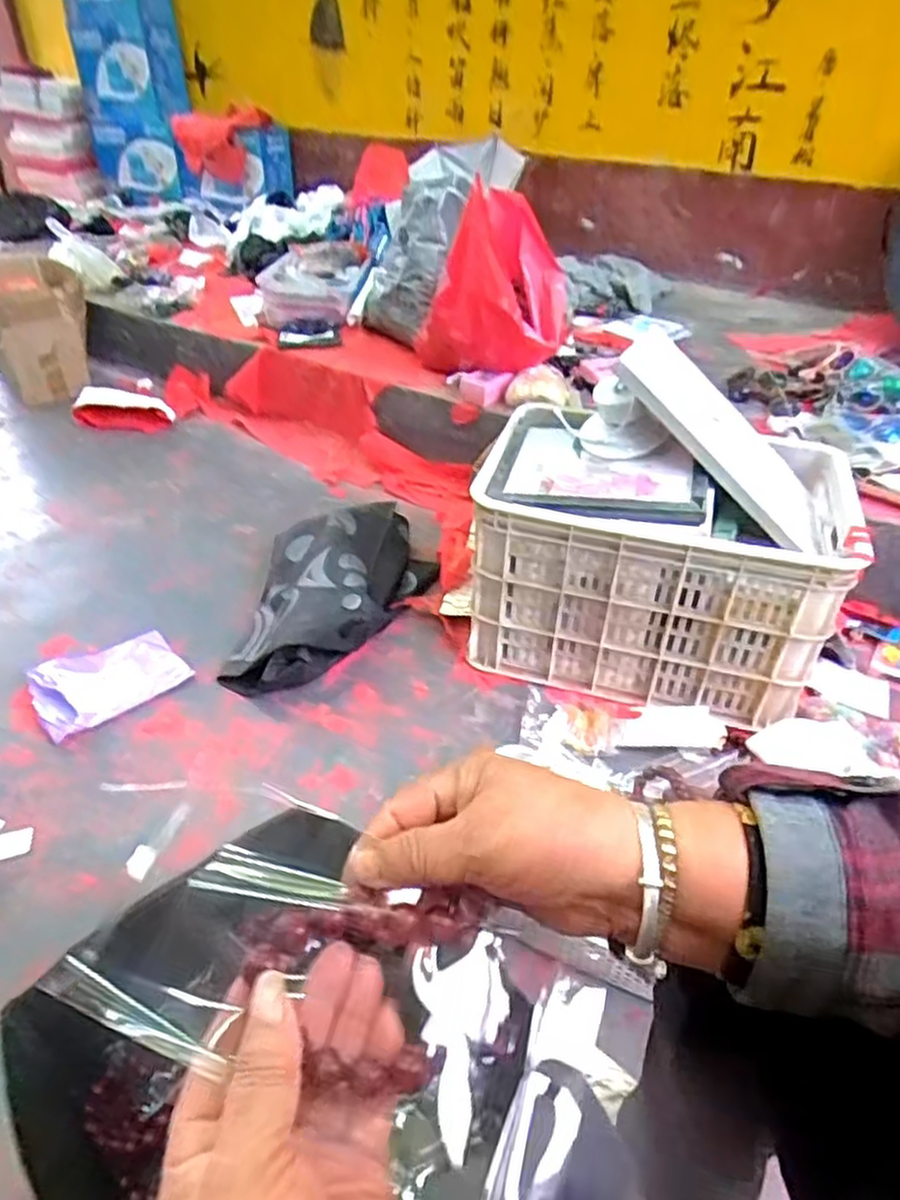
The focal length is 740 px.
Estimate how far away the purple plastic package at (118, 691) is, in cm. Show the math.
Edge pixels: (37, 719), (181, 657)
True size ≈ 23.1 cm
Size in the image = sqrt((181 - 37)^2 + (719 - 657)^2) = 157 px
Distance = focal length * true size / size in the image = 740 * 23.1 / 157 = 108.9 cm
